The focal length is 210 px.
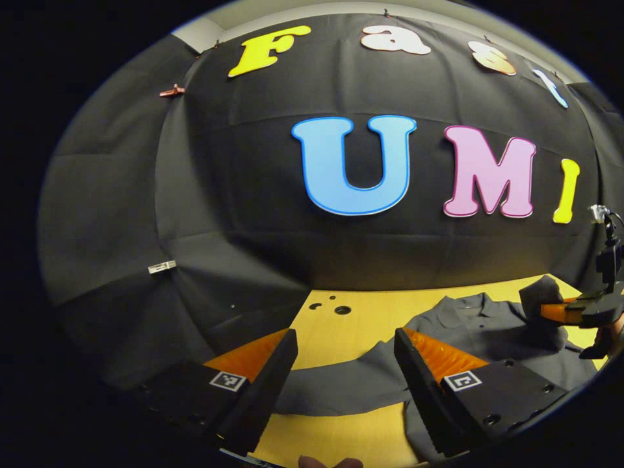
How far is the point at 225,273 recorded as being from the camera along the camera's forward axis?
0.66 metres

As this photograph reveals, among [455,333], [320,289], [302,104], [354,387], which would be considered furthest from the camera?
[320,289]

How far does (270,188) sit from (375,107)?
39.3 centimetres

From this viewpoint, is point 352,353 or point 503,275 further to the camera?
point 503,275

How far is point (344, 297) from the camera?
691 millimetres

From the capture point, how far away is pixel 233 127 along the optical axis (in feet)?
1.74

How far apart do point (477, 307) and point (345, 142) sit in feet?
2.27

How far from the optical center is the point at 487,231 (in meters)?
0.50

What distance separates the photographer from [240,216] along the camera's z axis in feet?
2.12

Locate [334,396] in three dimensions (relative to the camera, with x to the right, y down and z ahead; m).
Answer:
(0.025, 0.351, 0.281)

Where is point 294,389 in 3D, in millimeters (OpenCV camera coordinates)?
(-52, 348, 304)

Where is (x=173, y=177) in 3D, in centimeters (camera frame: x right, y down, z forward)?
(-45.4, -20.2, 53.8)

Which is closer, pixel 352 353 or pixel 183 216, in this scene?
pixel 352 353

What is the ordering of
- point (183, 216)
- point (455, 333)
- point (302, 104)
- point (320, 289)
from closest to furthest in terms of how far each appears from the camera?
point (455, 333) → point (302, 104) → point (183, 216) → point (320, 289)

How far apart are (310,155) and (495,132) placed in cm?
57.8

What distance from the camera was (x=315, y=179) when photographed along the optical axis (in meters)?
0.55

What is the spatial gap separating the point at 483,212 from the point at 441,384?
65.1 cm

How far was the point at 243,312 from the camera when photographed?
68.2cm

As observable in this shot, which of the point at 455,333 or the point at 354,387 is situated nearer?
the point at 354,387

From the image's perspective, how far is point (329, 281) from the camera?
71.2cm

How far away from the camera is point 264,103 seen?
0.49 meters

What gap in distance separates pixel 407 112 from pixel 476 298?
703mm

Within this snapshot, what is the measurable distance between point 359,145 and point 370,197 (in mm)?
165
